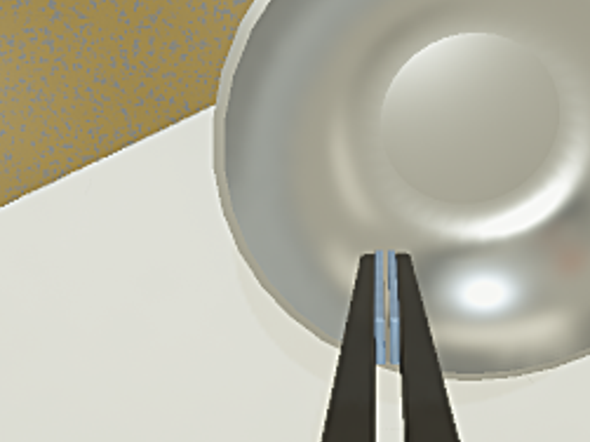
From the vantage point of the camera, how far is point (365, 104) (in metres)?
0.17

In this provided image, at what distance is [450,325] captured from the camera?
18.6 centimetres

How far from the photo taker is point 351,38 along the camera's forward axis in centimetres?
15.7

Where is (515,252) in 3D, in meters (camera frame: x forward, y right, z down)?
(0.187, 0.082, 0.012)

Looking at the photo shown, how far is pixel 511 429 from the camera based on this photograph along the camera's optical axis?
245mm

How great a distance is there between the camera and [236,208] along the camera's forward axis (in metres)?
0.16

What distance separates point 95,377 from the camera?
0.25 metres

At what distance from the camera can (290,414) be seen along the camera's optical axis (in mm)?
252

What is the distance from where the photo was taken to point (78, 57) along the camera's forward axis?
0.18m

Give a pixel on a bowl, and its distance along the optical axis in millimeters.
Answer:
[497,109], 167 millimeters
